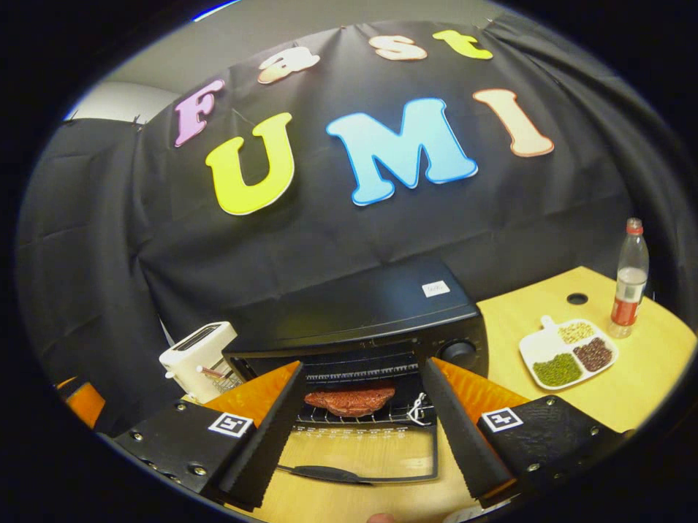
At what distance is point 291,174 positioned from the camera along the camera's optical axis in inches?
23.26

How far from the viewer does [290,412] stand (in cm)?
9.7

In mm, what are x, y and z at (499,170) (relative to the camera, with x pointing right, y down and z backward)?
(383, -271, -473)

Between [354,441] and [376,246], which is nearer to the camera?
[354,441]

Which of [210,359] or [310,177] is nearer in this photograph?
[210,359]

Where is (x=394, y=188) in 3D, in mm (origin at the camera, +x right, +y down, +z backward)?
(109, -205, -545)

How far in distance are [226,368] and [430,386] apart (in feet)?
1.493

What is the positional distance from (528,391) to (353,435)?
263mm

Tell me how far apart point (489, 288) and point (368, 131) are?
563mm

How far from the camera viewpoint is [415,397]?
251 millimetres

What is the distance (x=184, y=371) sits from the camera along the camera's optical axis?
0.352 meters

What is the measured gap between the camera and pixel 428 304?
247 millimetres

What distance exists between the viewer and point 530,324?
35.1cm

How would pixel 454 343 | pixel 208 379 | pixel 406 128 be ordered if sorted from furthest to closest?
pixel 406 128, pixel 208 379, pixel 454 343

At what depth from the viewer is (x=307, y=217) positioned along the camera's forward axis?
60.6cm

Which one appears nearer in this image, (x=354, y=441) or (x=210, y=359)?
(x=354, y=441)

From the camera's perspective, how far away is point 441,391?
9.9cm

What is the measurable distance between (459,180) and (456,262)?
0.236 m

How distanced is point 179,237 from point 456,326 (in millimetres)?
891

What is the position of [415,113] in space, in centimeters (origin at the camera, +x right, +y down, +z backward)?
(17.0, -45.2, -49.4)

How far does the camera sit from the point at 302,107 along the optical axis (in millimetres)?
552

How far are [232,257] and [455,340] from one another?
2.216 feet

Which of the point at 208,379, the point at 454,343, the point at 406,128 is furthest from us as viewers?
the point at 406,128
